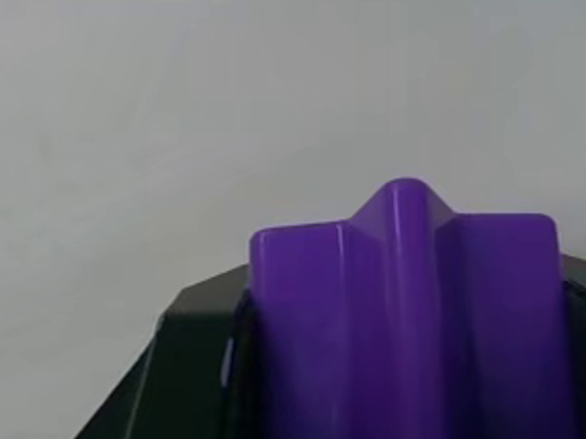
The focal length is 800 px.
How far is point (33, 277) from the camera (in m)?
0.11
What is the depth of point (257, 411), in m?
0.08
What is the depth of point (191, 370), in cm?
6.9
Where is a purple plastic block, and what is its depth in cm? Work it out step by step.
Pixel: (412, 314)
Opposite edges: (266, 354), (566, 330)
Apparent span = √((566 - 266)² + (354 - 330)²) = 301 px
Real span ≈ 3.0 cm
Depth = focal length · real span / apparent span = 800 · 3.0 / 301 = 8.0 cm
